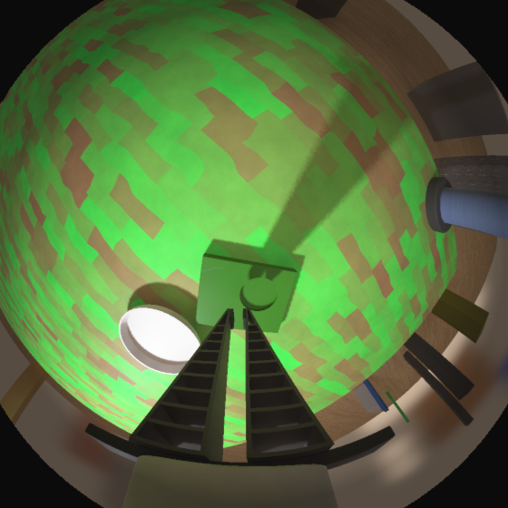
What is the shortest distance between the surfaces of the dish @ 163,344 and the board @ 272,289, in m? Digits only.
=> 0.007
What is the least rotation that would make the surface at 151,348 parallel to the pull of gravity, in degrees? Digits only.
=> 90
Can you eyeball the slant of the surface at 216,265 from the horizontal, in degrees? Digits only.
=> 0
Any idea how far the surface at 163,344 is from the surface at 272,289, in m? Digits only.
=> 0.147
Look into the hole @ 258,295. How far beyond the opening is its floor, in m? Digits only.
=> 0.004
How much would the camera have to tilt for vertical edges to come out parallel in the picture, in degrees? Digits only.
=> 74
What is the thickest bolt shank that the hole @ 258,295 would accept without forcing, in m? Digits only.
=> 0.037
